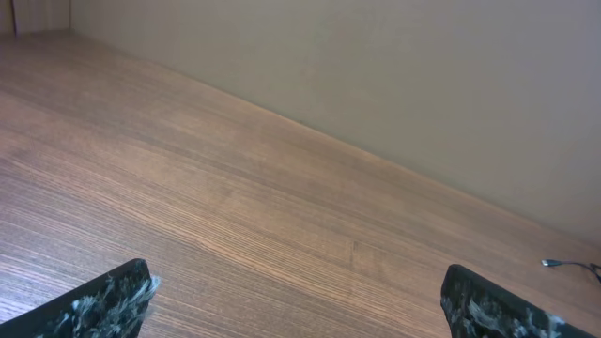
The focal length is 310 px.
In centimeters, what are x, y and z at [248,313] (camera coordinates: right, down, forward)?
(-4.5, 12.1, 25.7)

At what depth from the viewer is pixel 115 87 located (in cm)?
48.5

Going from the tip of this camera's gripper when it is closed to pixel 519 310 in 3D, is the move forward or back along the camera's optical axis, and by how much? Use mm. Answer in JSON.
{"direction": "back", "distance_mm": 30}

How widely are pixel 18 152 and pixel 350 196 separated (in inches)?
15.81

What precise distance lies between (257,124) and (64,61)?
13.03 inches

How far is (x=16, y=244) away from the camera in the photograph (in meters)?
0.24

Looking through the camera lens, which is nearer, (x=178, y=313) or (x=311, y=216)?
(x=178, y=313)

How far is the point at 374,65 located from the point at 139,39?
0.47m

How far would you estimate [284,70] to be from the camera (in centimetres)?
58.8

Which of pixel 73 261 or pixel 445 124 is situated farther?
pixel 445 124

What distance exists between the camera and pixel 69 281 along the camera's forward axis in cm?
22.8

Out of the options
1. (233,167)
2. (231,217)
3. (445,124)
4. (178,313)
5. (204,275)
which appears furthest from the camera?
(445,124)

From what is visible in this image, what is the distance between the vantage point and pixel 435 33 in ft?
1.68

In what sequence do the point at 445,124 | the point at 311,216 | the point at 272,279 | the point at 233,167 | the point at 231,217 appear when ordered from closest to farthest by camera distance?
the point at 272,279
the point at 231,217
the point at 311,216
the point at 233,167
the point at 445,124

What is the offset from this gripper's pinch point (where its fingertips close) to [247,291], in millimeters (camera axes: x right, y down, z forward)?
(-47, 76, 178)

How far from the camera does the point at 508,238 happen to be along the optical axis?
52.9 centimetres

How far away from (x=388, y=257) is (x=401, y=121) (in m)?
0.31

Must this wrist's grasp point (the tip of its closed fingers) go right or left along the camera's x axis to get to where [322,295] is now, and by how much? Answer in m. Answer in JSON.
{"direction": "right", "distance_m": 0.022}

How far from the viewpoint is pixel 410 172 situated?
0.61 m

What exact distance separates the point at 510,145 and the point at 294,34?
460 mm

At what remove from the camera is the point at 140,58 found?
612 mm

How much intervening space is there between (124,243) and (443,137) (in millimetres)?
560

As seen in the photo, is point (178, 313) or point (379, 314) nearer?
point (178, 313)

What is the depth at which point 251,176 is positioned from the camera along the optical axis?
41.9 cm

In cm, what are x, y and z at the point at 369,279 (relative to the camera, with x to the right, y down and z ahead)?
(7.6, 12.1, 33.7)

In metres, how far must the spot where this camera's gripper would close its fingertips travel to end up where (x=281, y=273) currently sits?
0.22

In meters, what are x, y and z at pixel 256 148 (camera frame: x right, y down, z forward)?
(-0.070, -0.033, 0.483)
